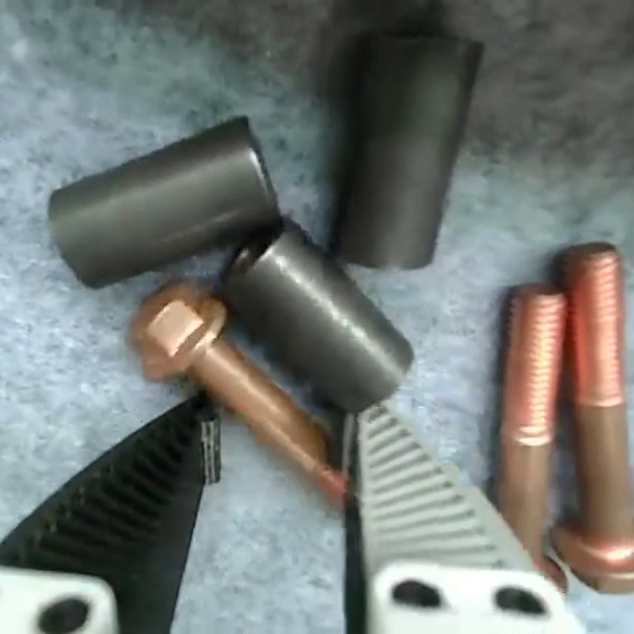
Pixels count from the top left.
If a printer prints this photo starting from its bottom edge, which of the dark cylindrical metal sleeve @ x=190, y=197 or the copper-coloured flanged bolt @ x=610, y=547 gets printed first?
the copper-coloured flanged bolt
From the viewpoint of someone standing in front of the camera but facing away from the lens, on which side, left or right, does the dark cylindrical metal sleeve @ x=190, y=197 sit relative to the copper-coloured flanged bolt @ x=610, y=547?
left
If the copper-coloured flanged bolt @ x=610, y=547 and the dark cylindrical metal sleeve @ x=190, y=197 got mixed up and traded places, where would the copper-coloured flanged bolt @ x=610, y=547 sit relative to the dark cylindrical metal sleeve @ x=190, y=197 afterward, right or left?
left
